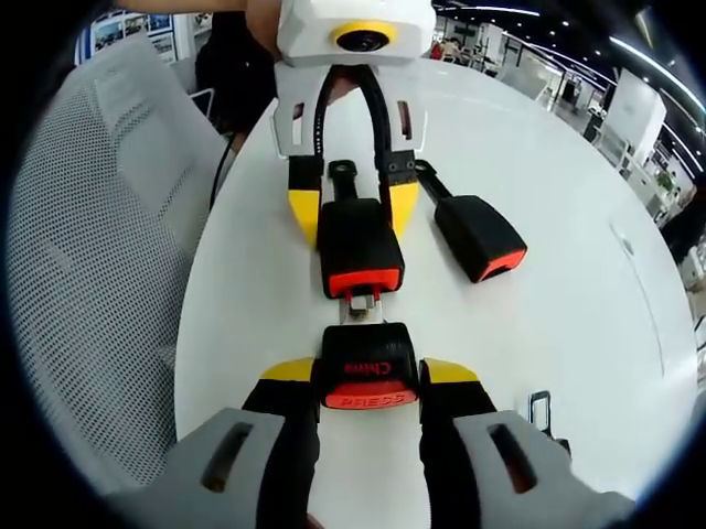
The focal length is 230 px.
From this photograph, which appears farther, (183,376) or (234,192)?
(234,192)

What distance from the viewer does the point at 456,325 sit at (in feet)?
0.497

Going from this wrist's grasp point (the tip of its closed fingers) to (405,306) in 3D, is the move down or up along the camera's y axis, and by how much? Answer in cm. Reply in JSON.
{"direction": "up", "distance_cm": 3.2}

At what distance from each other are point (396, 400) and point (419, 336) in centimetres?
5.1

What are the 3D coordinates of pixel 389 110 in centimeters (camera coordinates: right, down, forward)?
(1.8, -9.8, 12.5)

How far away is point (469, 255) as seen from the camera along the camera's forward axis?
0.158 meters

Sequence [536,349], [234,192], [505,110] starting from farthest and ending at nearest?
1. [505,110]
2. [234,192]
3. [536,349]

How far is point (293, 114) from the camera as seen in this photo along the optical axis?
0.117 m

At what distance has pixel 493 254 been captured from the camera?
0.144 m

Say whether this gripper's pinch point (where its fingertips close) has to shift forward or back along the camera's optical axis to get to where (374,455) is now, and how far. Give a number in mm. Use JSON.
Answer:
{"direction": "back", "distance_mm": 22}

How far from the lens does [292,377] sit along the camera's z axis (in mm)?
88

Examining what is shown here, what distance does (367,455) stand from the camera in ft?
0.338

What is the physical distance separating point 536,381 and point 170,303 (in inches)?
12.09

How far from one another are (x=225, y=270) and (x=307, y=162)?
0.106 meters

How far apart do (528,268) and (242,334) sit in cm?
24.7

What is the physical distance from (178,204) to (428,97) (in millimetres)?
492

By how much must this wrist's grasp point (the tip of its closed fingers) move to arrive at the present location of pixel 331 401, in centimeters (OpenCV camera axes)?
(-1.9, 0.9, -2.1)

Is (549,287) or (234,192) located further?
(234,192)

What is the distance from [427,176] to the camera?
223mm

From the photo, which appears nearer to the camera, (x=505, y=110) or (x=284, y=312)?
(x=284, y=312)

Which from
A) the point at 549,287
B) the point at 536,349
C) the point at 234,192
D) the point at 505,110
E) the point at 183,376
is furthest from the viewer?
the point at 505,110

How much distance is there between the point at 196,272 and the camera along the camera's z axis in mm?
162

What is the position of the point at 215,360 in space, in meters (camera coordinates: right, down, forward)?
(-0.099, 0.066, 0.126)

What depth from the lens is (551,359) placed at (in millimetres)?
135

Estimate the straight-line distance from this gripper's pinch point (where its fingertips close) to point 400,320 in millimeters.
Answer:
43

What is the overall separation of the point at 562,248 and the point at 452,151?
18.5 cm

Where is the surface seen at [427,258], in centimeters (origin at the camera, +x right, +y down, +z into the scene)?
(5.2, -0.5, 18.0)
